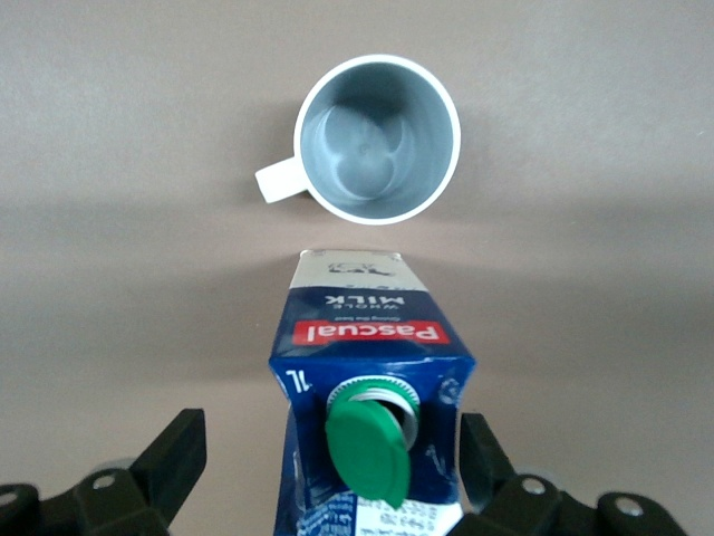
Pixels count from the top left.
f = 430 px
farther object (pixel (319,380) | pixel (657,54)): pixel (657,54)
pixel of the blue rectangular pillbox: not found
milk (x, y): (374,380)
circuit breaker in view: nope
